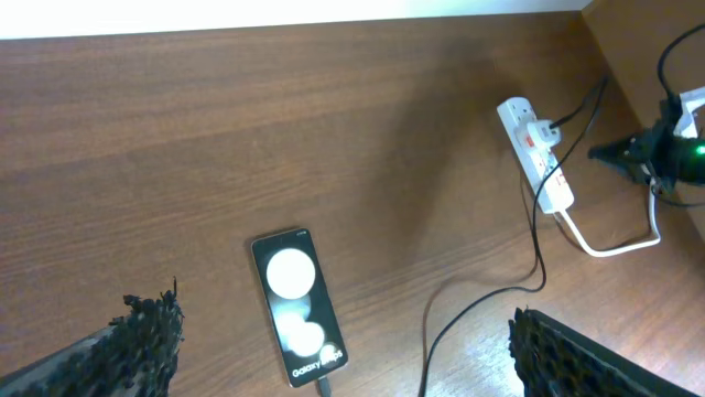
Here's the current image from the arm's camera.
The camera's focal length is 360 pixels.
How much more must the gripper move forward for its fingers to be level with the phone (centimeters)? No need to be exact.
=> 22 centimeters from the fingertips.
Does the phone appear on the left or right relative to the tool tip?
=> I'm going with left.
